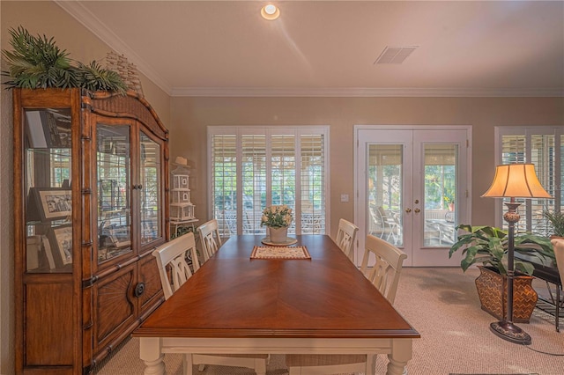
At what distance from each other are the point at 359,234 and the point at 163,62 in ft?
11.1

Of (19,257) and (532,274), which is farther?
(532,274)

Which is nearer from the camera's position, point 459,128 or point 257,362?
point 257,362

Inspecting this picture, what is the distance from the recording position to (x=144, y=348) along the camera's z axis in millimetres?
942

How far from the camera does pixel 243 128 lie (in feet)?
12.0

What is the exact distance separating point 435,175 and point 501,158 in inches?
39.3

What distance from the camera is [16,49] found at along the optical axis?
146 centimetres

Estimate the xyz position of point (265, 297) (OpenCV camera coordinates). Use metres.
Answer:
(-0.08, 0.52, 1.20)

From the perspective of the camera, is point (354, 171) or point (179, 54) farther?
point (354, 171)

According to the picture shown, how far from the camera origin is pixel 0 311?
1.47 m

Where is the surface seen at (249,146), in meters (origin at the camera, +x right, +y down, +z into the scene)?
(-0.47, -0.59, 3.67)

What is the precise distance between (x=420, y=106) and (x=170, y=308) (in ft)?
13.2

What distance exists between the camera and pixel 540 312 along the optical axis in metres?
2.56

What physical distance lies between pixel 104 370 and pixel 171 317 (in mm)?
1332

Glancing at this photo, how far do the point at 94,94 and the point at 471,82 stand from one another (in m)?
4.24

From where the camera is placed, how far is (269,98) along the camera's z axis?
3.68 metres

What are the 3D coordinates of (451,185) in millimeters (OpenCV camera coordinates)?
(2498, -32, 3723)

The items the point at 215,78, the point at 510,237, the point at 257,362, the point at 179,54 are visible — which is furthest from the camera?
the point at 215,78

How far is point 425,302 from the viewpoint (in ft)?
8.96

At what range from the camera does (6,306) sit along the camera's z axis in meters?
1.51

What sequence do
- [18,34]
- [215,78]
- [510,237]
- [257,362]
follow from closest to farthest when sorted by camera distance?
1. [257,362]
2. [18,34]
3. [510,237]
4. [215,78]

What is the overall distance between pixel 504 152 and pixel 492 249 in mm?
2162

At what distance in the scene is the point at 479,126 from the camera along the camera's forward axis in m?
3.72
